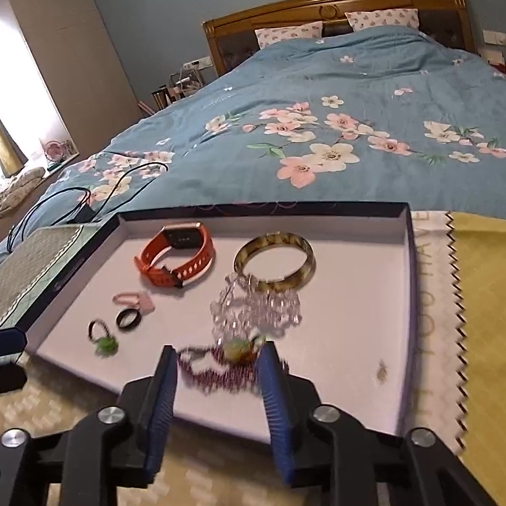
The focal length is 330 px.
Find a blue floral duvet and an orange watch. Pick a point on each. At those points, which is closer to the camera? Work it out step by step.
Blue floral duvet: at (384, 113), depth ~ 66.1 cm
Orange watch: at (195, 235), depth ~ 29.1 cm
Depths: 29.1 < 66.1
Answer: orange watch
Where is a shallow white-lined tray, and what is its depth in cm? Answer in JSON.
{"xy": [351, 343], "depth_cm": 18.0}
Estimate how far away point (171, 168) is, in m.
0.64
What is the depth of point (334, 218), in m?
0.24
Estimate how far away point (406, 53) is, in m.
1.08
